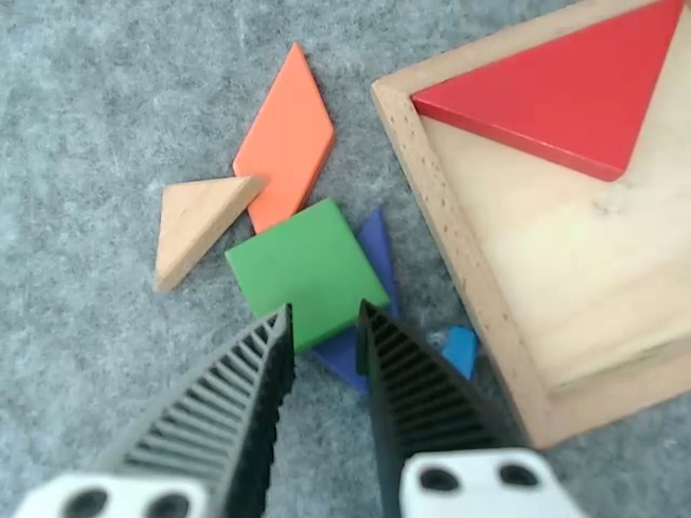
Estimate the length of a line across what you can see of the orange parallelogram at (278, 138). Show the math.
Actual size ≈ 2.7 cm
Edges: (252, 125), (325, 162)
Size in the image = √((325 − 252)² + (162 − 125)²) = 82 px
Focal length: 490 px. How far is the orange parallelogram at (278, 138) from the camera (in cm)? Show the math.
Depth = focal length × actual size / size in the image = 490 × 2.7 / 82 = 16.1 cm
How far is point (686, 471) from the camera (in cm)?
13.6
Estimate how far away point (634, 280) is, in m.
0.15
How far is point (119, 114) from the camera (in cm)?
17.1
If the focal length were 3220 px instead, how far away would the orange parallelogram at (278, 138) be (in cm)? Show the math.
Depth = focal length × actual size / size in the image = 3220 × 2.7 / 82 = 106.0 cm
